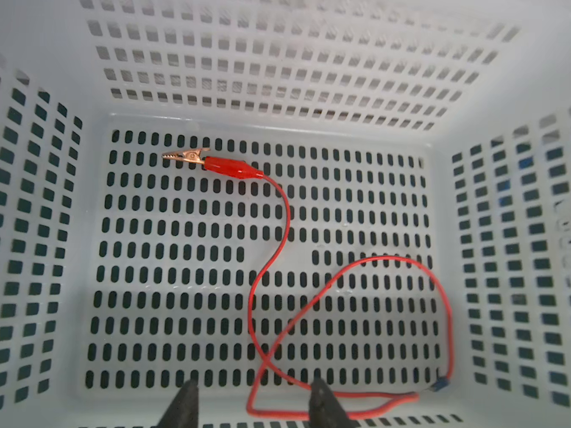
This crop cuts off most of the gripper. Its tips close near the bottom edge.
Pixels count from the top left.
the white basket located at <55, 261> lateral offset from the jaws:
Left 12.0 centimetres.
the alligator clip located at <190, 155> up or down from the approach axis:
Up.
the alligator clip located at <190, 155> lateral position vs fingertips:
Left 4.3 centimetres.
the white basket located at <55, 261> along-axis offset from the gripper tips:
9.2 centimetres.
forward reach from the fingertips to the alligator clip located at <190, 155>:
15.8 centimetres.
